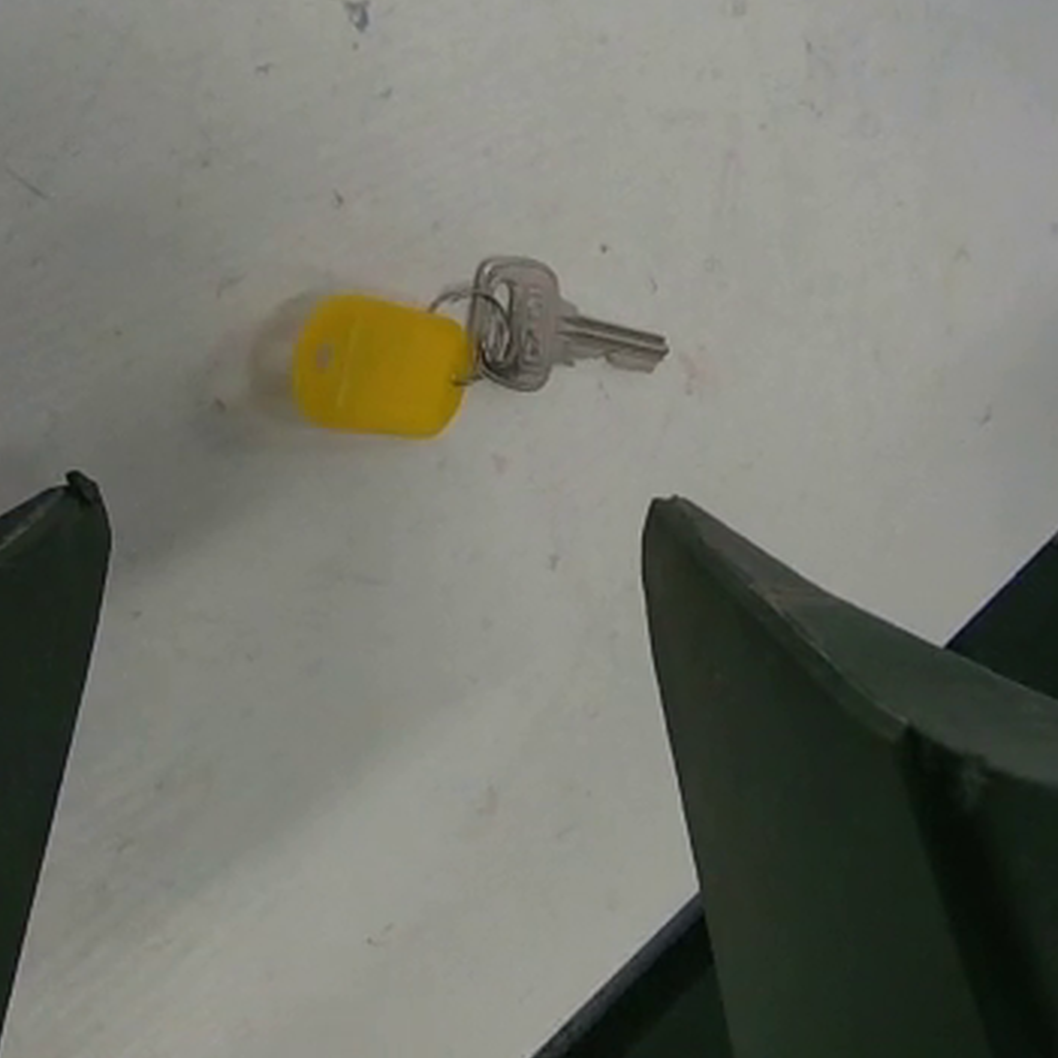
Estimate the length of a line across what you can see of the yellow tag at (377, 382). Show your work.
Actual span ≈ 2.2 cm
Edge pixels: (367, 433), (395, 303)
Span in the image = √((395 - 367)² + (433 - 303)²) = 133 px
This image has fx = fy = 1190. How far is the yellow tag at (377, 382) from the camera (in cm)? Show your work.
Distance = focal length × actual span / span in the image = 1190 × 2.2 / 133 = 19.7 cm
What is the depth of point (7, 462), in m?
0.18
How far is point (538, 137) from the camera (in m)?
0.22
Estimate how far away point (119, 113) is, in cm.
17.7
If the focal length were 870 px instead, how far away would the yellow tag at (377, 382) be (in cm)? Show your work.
Distance = focal length × actual span / span in the image = 870 × 2.2 / 133 = 14.4 cm
